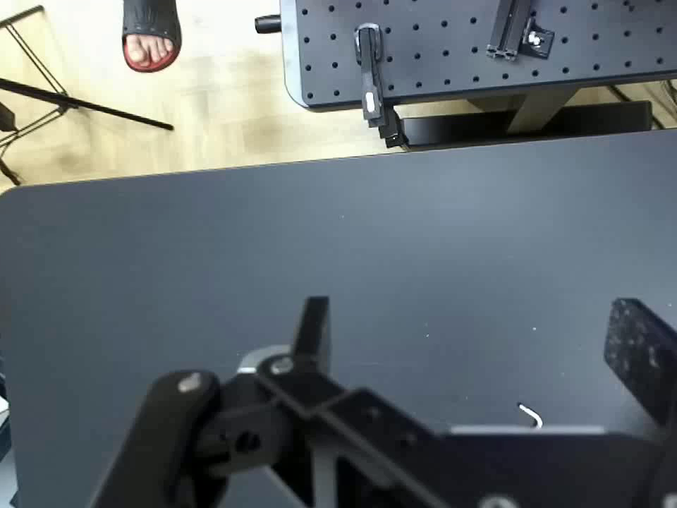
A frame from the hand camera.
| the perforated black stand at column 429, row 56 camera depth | 55.1 cm |
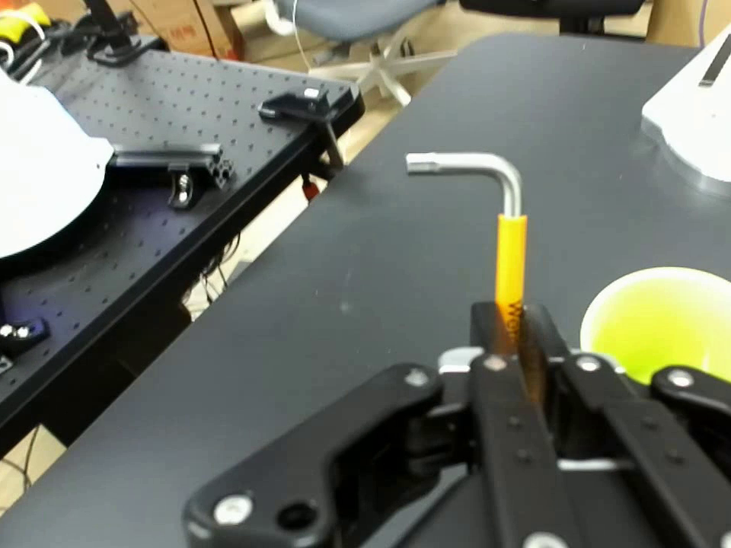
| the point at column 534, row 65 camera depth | 61.4 cm |
